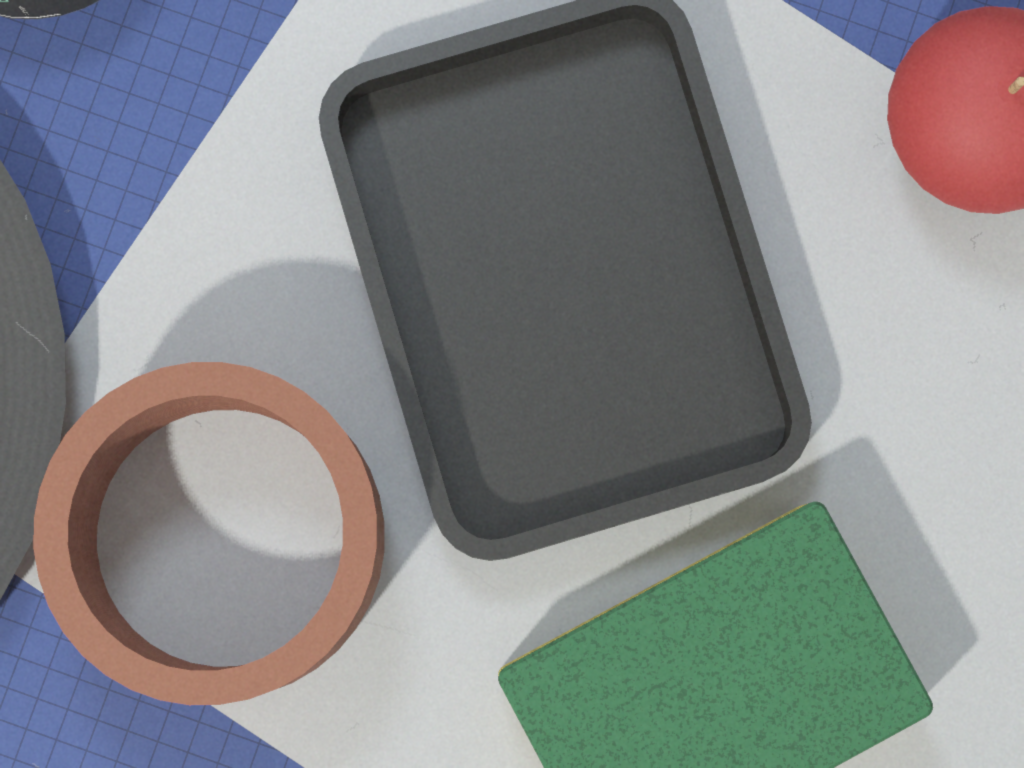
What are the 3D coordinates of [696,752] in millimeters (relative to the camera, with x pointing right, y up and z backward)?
(52, -104, -655)

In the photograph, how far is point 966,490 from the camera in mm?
693

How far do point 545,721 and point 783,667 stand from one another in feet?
0.226

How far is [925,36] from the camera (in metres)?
0.669

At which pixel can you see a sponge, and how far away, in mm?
(727,664), 657 mm

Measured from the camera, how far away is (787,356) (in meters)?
0.677

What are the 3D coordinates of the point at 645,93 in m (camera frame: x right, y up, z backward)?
(0.040, 0.087, -0.701)

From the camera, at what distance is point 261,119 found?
0.702 metres

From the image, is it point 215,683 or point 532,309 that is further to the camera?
point 532,309

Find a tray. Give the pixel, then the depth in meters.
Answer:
[563, 274], 0.695 meters

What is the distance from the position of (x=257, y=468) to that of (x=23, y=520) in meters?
0.070

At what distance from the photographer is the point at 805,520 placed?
2.170 ft

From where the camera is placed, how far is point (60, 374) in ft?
2.223

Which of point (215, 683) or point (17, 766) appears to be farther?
point (17, 766)

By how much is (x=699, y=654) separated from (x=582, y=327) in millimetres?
105

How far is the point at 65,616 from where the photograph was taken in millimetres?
639

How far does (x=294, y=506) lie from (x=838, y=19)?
22.1 cm

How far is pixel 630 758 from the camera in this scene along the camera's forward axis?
655mm
